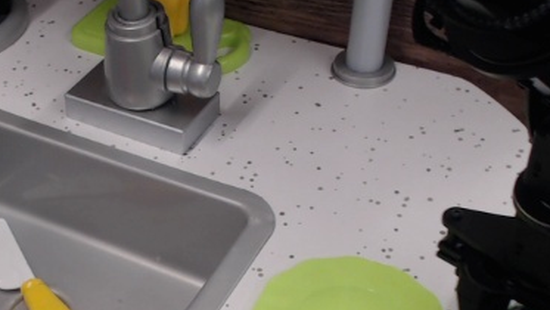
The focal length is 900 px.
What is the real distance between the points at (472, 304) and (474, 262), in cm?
2.3
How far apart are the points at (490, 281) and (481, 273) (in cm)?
0.7
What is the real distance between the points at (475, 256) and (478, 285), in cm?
1.4
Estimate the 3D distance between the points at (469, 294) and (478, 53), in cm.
18.8
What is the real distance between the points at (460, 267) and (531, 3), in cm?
19.7
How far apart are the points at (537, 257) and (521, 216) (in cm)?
2.1
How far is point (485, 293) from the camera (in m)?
0.43
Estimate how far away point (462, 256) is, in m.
0.43
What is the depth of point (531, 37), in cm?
25.7
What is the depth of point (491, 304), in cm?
45.2
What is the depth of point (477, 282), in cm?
42.3
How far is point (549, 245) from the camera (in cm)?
37.9
